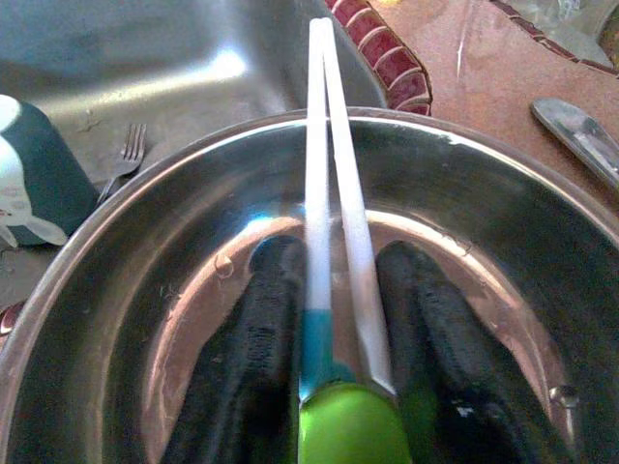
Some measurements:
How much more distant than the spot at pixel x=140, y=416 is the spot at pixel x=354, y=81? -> about 0.087 m
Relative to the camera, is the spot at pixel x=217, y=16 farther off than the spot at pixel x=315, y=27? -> yes
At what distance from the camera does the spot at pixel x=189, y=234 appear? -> about 0.142 m
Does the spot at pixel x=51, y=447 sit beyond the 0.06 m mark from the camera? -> yes
